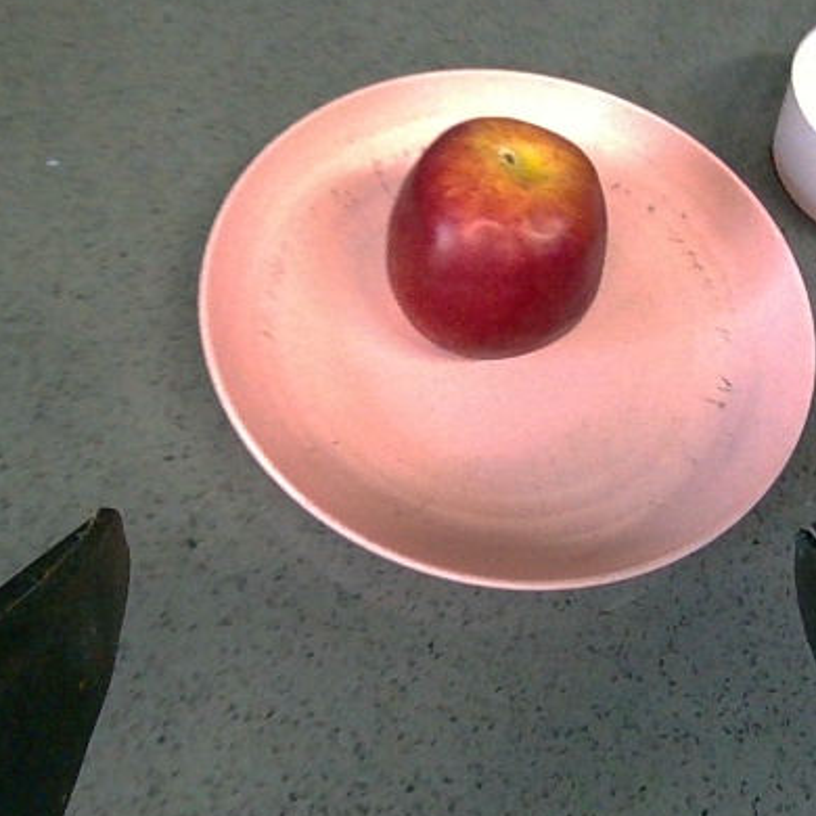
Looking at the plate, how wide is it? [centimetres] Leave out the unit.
22.0
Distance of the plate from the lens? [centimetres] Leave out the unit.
30.3
